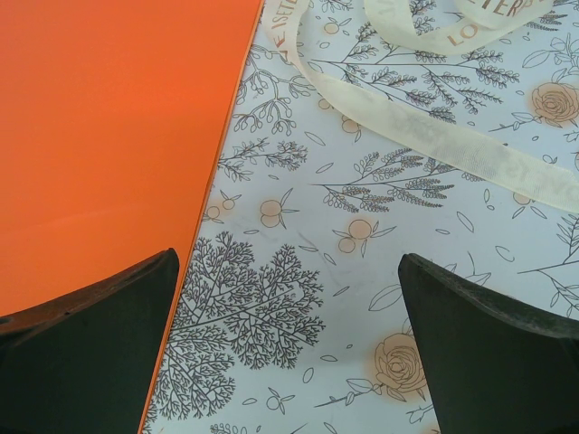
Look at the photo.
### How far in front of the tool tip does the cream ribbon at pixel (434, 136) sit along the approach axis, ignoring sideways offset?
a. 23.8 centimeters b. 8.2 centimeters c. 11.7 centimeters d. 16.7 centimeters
b. 8.2 centimeters

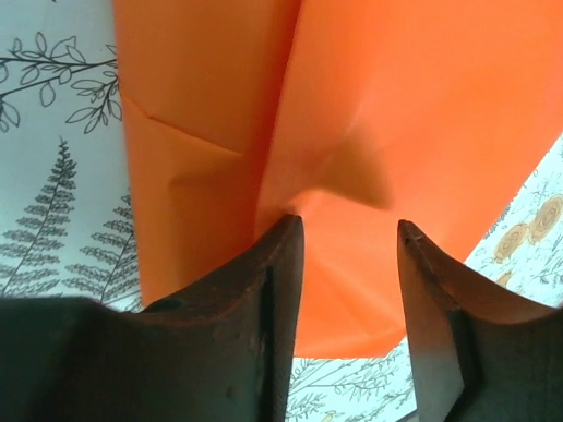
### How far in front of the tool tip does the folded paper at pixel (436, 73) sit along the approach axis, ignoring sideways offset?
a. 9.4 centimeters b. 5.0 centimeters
b. 5.0 centimeters

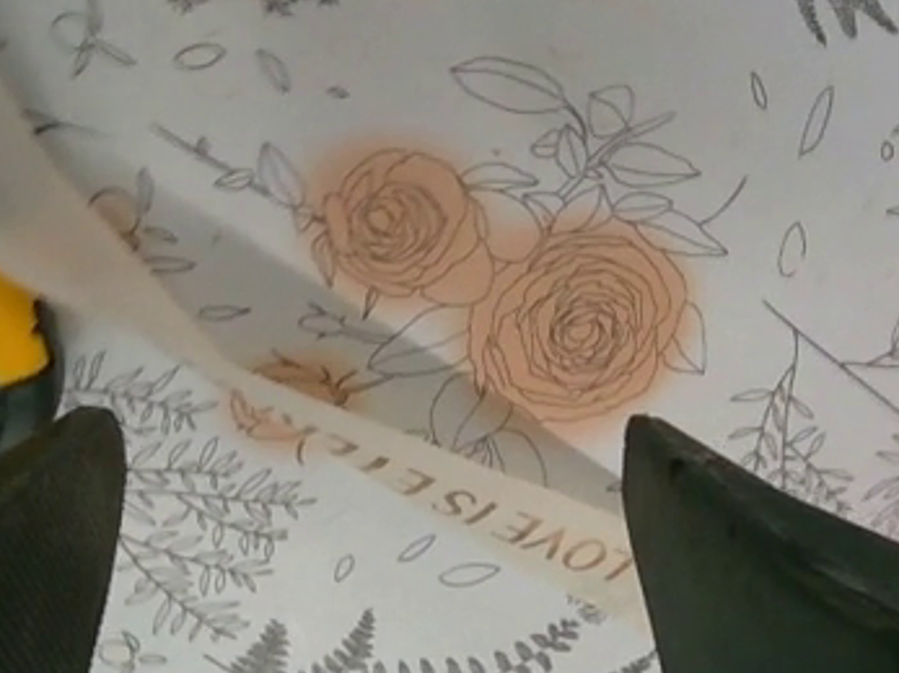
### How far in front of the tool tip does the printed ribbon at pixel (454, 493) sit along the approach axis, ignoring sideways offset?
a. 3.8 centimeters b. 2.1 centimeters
b. 2.1 centimeters

